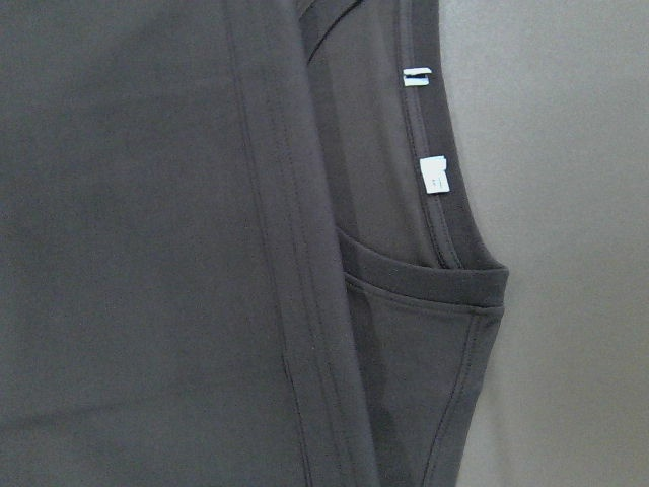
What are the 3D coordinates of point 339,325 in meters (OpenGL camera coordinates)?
(0.007, -0.042, -0.237)

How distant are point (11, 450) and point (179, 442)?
0.289 feet

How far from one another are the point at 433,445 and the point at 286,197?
5.67 inches

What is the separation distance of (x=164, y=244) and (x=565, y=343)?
8.27 inches

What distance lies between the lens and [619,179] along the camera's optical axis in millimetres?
240

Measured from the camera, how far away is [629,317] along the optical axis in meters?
0.232

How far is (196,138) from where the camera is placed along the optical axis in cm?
25.4

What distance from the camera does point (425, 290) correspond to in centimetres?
23.7

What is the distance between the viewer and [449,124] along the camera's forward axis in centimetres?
24.7

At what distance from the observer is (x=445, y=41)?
0.833ft

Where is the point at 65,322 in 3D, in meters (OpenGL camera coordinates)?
(-0.137, -0.042, -0.246)

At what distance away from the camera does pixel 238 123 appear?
0.253 metres

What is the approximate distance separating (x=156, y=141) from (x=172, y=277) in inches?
2.94

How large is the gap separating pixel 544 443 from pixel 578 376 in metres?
0.037

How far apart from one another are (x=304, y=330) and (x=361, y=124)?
112 millimetres

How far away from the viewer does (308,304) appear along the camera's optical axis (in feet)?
0.779

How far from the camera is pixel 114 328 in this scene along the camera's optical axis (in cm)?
24.4

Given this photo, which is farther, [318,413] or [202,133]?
[202,133]

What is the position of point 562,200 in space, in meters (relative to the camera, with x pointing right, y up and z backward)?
(0.121, 0.021, -0.240)
